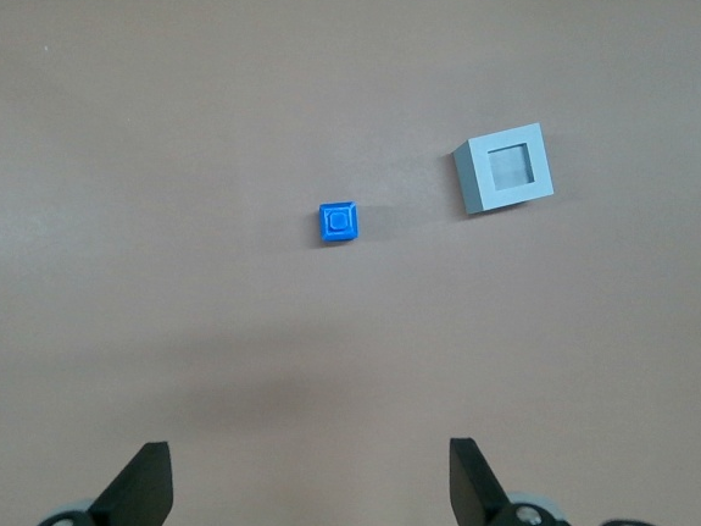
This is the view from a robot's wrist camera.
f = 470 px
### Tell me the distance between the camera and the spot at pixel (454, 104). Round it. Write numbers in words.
sixty-six centimetres

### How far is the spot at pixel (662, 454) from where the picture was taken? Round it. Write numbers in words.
sixty-seven centimetres

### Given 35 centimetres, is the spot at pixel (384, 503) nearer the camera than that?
no

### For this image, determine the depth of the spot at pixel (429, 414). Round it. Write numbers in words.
sixty-seven centimetres

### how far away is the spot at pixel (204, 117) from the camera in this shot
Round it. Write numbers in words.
sixty-five centimetres

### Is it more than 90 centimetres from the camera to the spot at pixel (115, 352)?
no

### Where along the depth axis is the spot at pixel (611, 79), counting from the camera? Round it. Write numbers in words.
sixty-six centimetres

